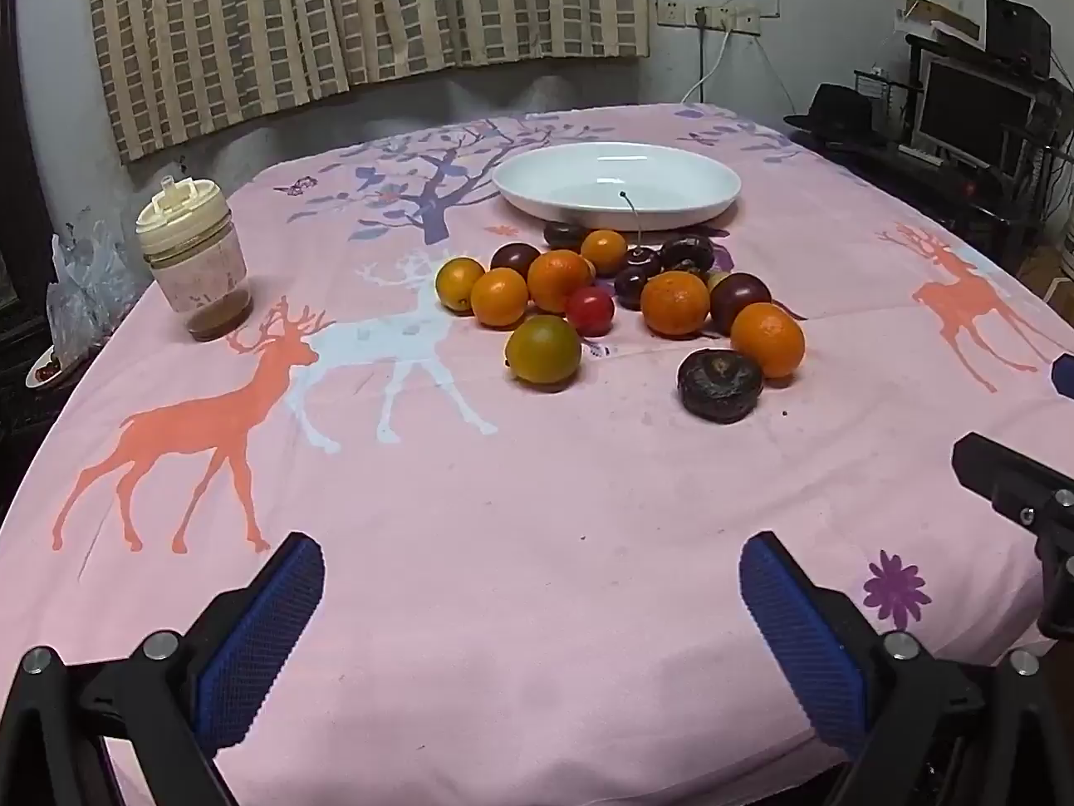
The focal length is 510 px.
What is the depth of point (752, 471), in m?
0.225
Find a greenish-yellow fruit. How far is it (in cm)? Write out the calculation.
Location: (541, 350)
Edges: (504, 351), (581, 351)
Span in pixels = 581 - 504 = 77 px
Physical span ≈ 4.2 cm
Depth = focal length × physical span / span in pixels = 510 × 4.2 / 77 = 27.8 cm
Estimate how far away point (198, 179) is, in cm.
111.3
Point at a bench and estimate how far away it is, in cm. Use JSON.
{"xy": [503, 680], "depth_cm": 15.9}
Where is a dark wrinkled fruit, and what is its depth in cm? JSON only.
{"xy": [719, 384], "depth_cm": 24.9}
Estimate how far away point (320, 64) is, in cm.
89.5
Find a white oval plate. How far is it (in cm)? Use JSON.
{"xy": [615, 181], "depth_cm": 54.1}
